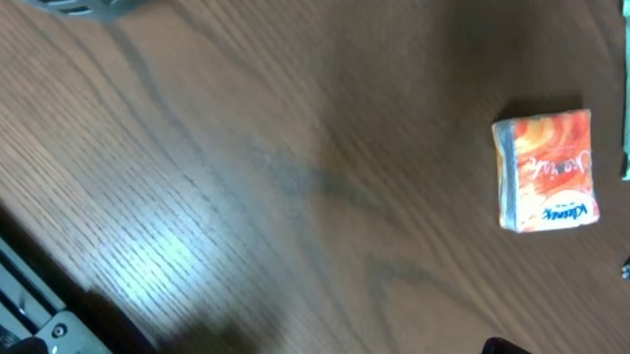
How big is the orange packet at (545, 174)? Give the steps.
Physical size ≈ 7.0 cm
Opposite edges: (540, 117), (550, 228)
Size in the image = √((550 - 540)² + (228 - 117)²) = 111 px
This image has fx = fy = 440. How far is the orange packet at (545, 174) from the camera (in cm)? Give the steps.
Distance from the camera = focal length × physical size / size in the image = 440 × 7.0 / 111 = 27.7 cm
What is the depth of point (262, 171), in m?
0.312
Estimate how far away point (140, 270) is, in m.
0.320
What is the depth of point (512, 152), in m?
0.276
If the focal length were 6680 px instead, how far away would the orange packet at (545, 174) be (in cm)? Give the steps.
Distance from the camera = focal length × physical size / size in the image = 6680 × 7.0 / 111 = 421.3 cm
